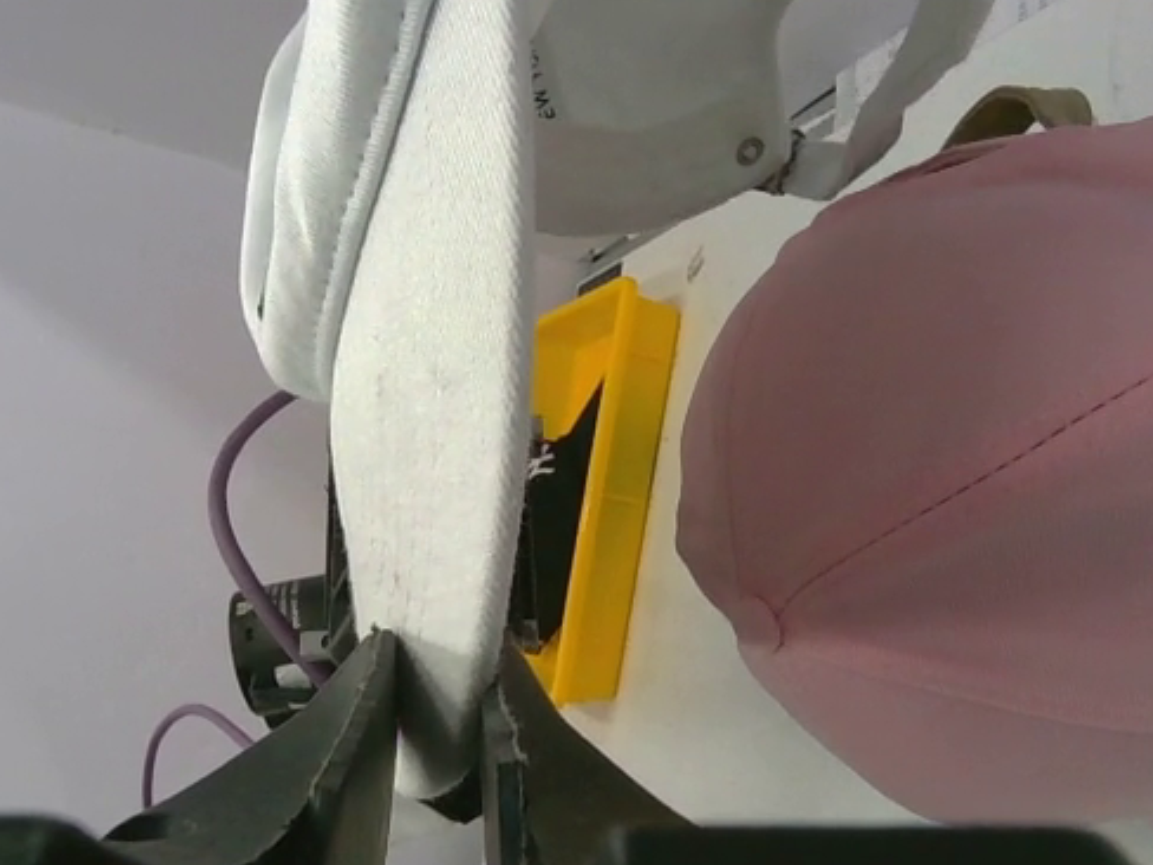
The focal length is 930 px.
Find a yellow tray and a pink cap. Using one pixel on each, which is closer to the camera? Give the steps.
Yellow tray: at (584, 360), depth: about 98.5 cm
Pink cap: at (962, 438), depth: about 18.3 cm
Depths: 18.3 < 98.5
Answer: pink cap
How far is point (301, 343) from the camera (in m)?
0.156
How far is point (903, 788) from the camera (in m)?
0.226
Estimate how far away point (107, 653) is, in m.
0.954
